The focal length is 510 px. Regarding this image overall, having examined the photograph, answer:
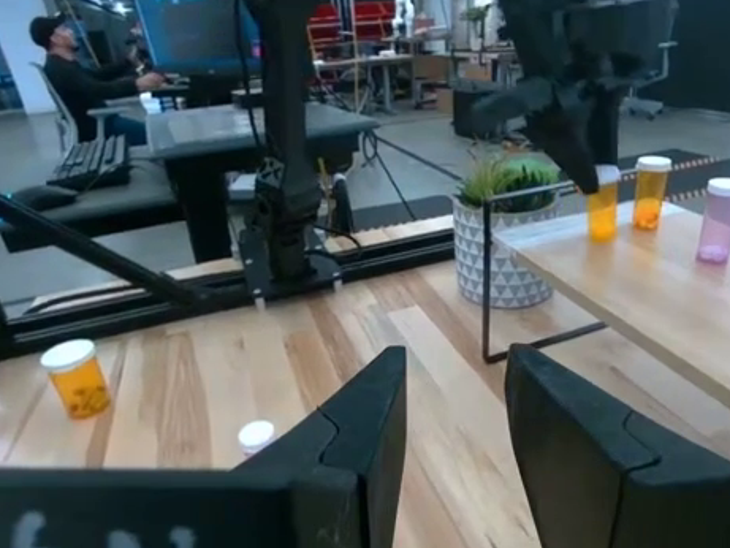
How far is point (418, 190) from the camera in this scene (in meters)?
3.52

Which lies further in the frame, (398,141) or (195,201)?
(398,141)

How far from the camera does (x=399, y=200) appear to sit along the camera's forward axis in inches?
132.98

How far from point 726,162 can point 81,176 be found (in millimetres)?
4345

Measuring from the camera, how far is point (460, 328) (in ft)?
1.98

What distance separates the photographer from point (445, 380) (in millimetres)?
521

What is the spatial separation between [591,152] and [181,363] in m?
0.49

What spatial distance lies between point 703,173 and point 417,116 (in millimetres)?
2967

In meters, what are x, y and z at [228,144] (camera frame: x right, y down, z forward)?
(-0.257, -0.247, 1.015)

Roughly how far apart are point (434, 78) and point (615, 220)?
5.35 m

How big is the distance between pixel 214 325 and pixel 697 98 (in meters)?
6.21

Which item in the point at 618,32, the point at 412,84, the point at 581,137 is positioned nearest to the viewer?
the point at 618,32

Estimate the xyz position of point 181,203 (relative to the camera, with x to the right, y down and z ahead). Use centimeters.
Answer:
(-35.3, -13.6, 103.7)

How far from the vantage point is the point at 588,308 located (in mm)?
353

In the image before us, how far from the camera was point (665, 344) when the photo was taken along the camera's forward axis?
29.2 centimetres

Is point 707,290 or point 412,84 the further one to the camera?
point 412,84

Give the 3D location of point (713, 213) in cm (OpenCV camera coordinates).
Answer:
(26.4, -4.6, 36.5)

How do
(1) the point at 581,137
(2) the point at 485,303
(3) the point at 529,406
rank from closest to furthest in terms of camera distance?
(3) the point at 529,406
(1) the point at 581,137
(2) the point at 485,303

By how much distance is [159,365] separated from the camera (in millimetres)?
608

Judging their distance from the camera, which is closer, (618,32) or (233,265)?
(618,32)

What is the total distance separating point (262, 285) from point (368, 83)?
5.09 m

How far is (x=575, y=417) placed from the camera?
2.72 inches

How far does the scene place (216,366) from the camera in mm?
591
